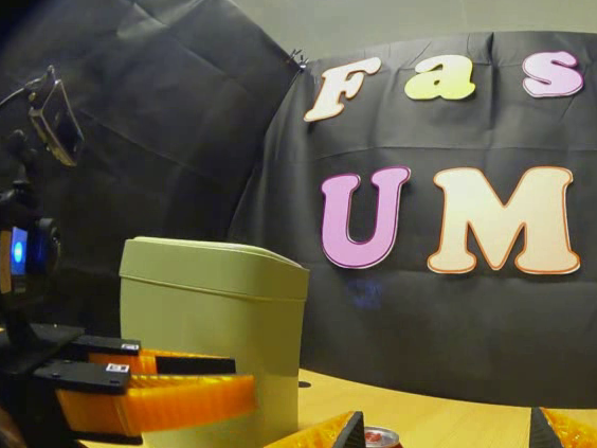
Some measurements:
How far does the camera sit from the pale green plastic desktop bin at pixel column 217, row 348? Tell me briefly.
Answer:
That's 12.9 in.
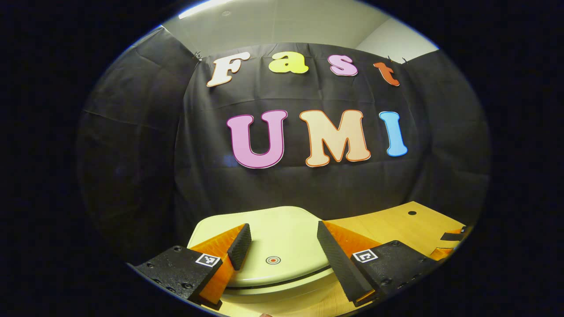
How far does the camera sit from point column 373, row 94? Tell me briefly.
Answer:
That's 23.1 in.
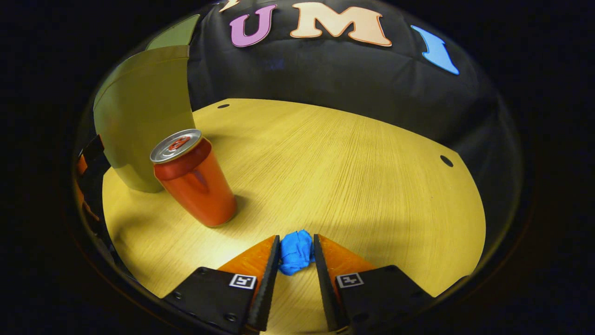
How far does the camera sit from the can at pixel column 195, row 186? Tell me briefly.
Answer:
That's 4.2 in.
